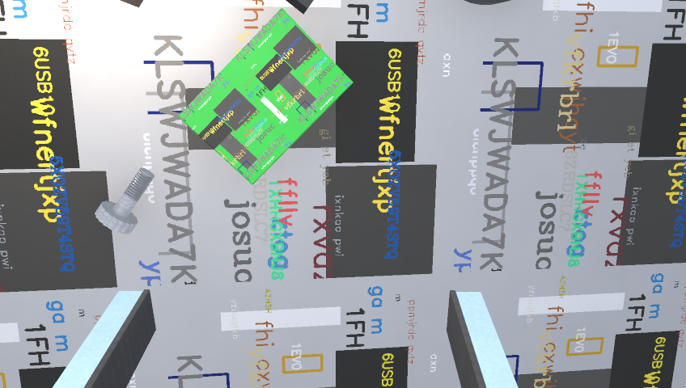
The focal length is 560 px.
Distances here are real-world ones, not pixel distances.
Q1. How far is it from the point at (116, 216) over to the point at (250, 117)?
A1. around 119 mm

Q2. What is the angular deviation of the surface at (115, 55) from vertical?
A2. around 90°

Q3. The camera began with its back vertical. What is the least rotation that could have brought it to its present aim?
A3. around 75°

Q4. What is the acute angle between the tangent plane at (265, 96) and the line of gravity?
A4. around 90°

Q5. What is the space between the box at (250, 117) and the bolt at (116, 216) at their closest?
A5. around 46 mm

